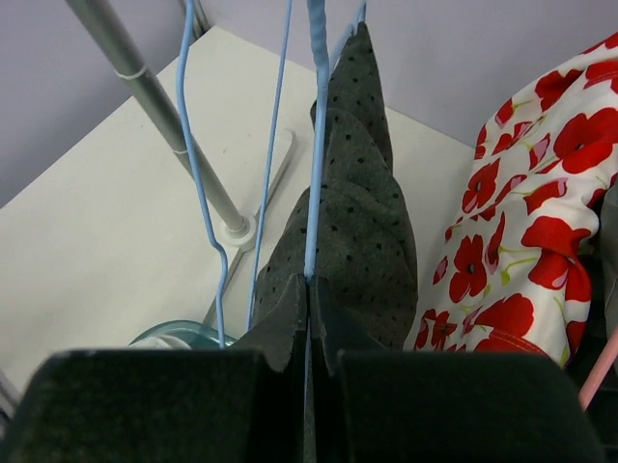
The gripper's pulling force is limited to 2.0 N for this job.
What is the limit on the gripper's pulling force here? The pulling force is limited to 2.0 N.
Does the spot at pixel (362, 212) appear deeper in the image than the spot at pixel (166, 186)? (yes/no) no
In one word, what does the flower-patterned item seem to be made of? Fabric
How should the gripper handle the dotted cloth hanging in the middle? Grip it gently by a fold and lift it slowly, keeping clear of the cords so it doesn't snag.
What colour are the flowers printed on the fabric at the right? The flowers are red.
